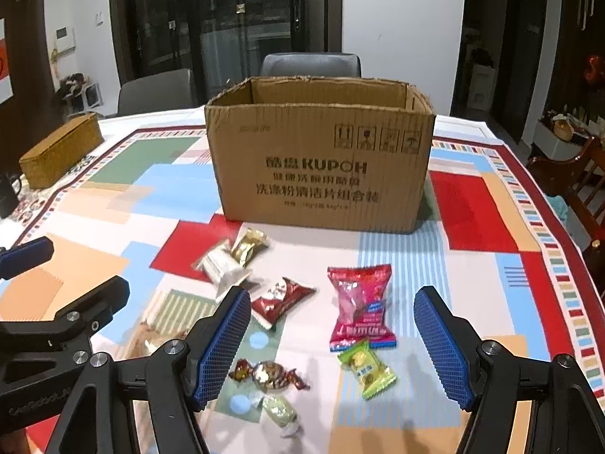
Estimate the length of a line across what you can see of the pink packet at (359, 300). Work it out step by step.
Physical size ≈ 6.3 cm
Endpoints: (358, 267), (362, 340)
Size in the image = √((362 - 358)² + (340 - 267)²) = 73 px
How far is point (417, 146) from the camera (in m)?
0.259
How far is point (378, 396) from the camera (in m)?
0.191
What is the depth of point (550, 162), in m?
0.611
